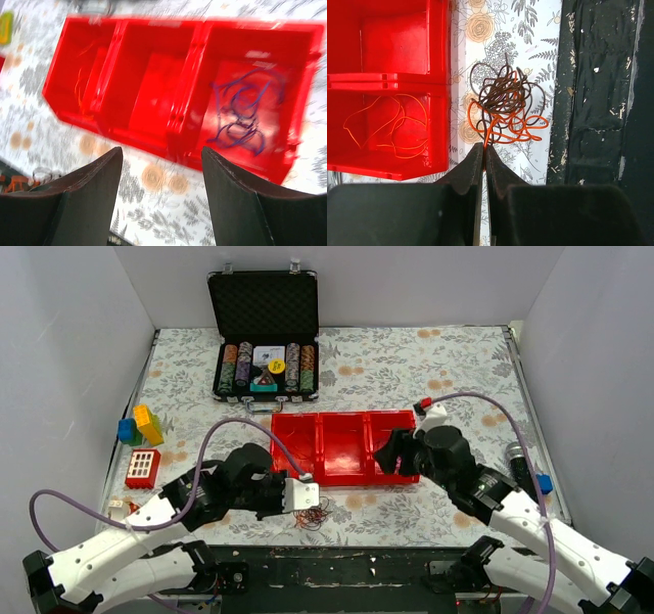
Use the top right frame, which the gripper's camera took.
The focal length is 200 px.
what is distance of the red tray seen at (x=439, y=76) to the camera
0.261 m.
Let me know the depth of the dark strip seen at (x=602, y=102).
0.255 m.
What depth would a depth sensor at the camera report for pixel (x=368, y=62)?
0.328 m.
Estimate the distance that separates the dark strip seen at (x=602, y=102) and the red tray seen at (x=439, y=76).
0.214 m.
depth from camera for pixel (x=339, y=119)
0.296 m.
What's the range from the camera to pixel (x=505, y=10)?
0.269 m.
